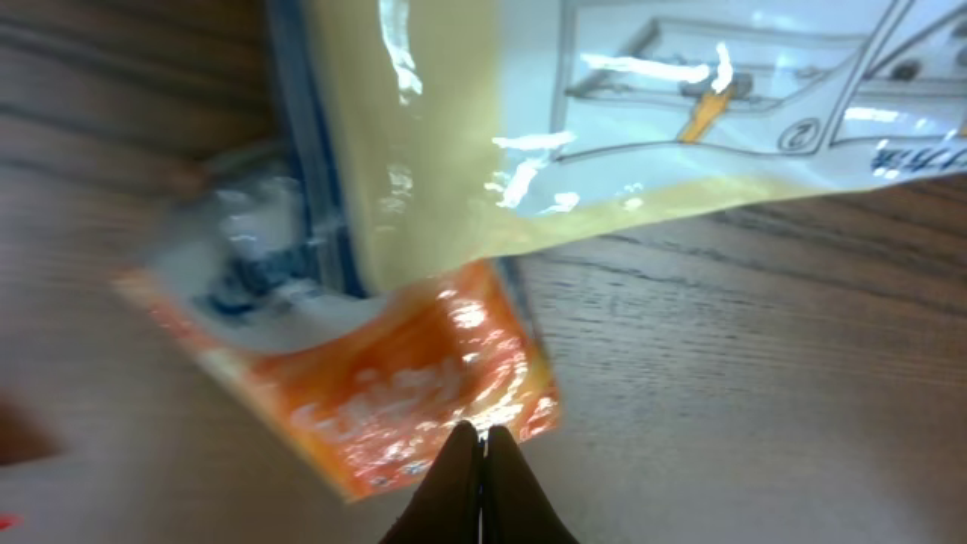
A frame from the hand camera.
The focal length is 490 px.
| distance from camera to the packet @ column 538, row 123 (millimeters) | 72 |
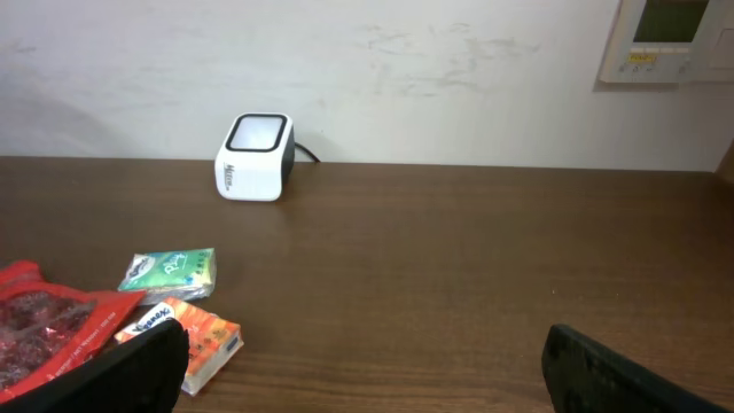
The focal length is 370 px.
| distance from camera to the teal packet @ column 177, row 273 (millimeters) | 333 |
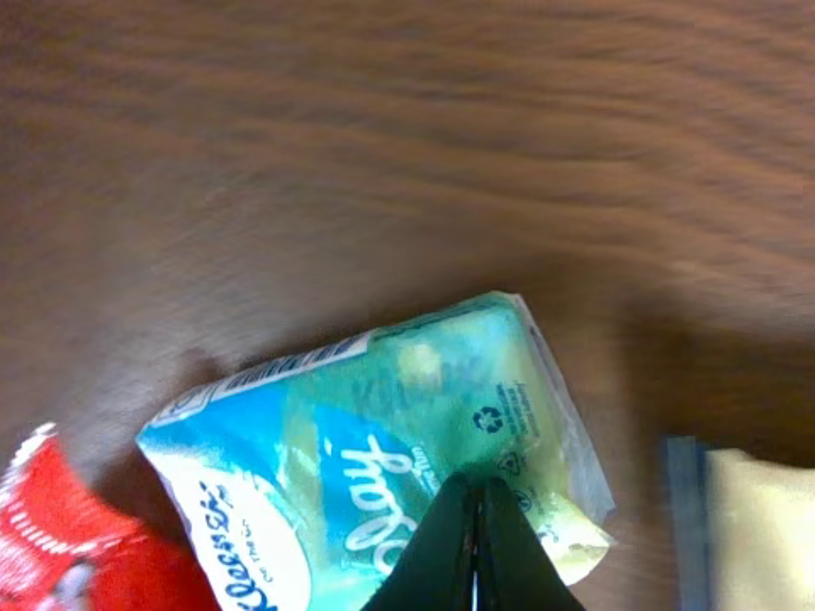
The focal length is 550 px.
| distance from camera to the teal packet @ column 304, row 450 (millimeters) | 91 |
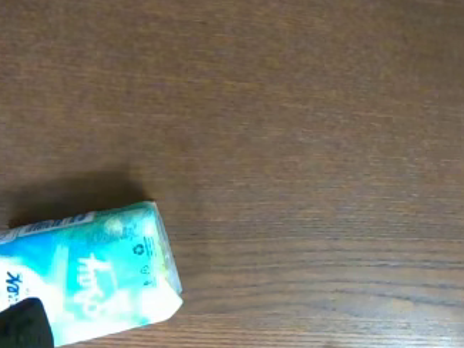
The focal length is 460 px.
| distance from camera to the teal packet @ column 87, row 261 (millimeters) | 196 |
